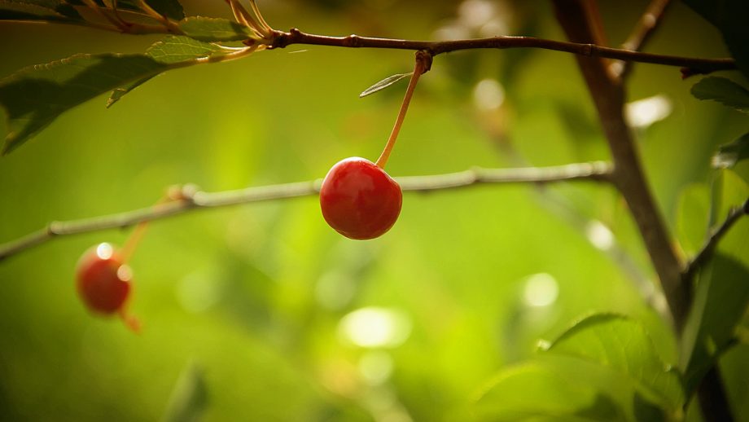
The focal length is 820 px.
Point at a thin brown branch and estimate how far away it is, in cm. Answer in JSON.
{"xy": [502, 45], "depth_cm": 17.9}
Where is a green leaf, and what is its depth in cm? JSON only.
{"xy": [623, 354], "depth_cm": 22.0}
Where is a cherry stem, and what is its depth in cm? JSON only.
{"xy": [405, 105], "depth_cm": 18.6}
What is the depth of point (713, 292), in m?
0.211
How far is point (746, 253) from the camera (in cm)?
21.1
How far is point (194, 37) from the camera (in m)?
0.183
